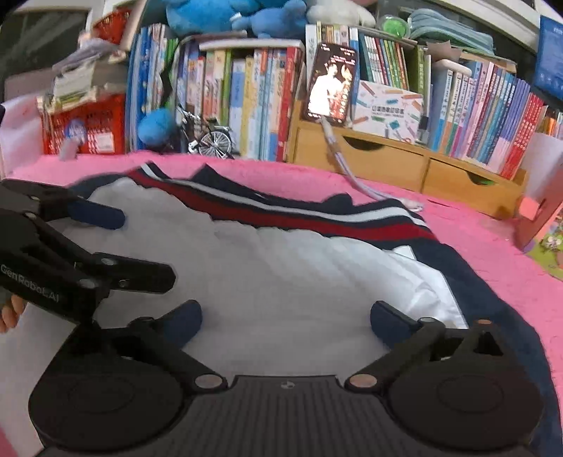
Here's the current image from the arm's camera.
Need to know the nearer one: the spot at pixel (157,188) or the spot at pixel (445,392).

the spot at pixel (445,392)

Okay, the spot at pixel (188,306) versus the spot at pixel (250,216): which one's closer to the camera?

the spot at pixel (188,306)

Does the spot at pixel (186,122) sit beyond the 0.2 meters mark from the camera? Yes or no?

yes

